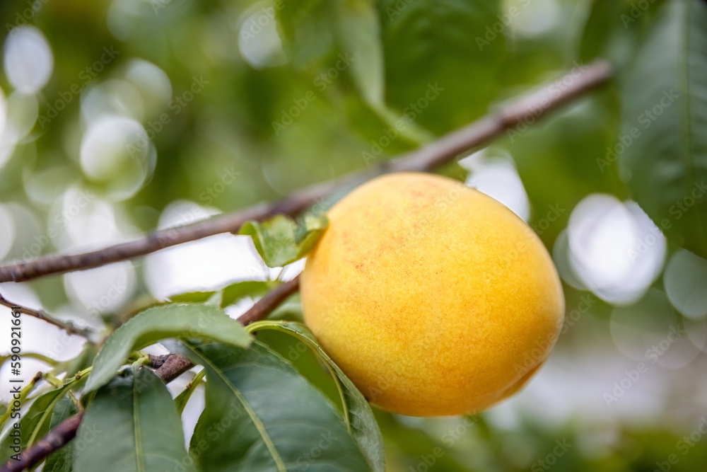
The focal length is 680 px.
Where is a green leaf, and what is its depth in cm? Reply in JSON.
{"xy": [162, 330], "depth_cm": 15.8}
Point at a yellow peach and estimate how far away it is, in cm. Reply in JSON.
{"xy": [432, 296], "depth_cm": 17.5}
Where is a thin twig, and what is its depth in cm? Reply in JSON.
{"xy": [270, 301], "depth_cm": 21.9}
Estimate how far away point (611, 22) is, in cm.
28.4
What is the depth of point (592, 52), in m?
0.297
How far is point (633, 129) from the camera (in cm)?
24.1
